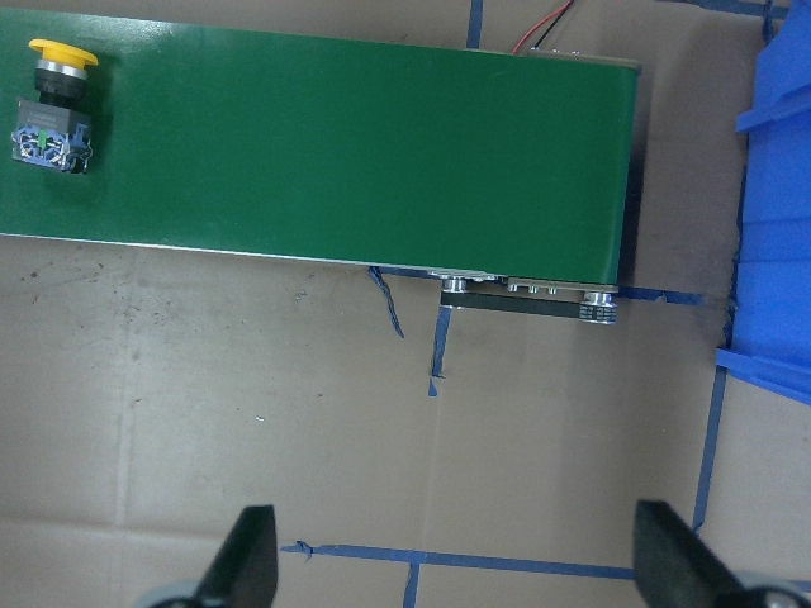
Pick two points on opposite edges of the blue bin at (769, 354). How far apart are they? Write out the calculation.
Actual size ≈ 26.1 cm
Opposite edges: (764, 51), (764, 386)
Size in pixels = 386 - 51 = 335 px
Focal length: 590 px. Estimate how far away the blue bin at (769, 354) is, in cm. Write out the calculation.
Depth = focal length · actual size / size in pixels = 590 · 26.1 / 335 = 46.0 cm
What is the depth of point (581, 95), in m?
0.403
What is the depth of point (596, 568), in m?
0.500
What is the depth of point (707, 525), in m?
0.501
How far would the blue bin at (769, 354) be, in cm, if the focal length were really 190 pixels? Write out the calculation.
Depth = focal length · actual size / size in pixels = 190 · 26.1 / 335 = 14.8 cm
